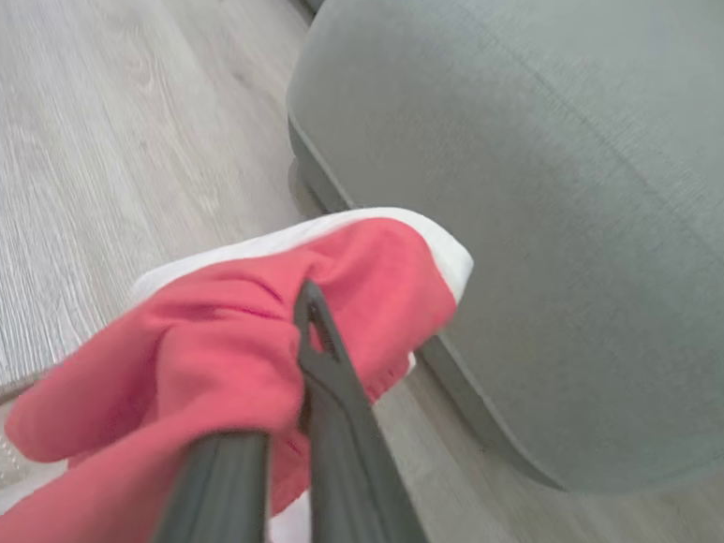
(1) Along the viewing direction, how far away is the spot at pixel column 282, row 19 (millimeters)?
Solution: 855 mm
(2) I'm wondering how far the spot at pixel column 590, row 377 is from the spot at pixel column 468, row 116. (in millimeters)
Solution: 225 mm
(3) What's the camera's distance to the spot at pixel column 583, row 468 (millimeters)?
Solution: 419 mm
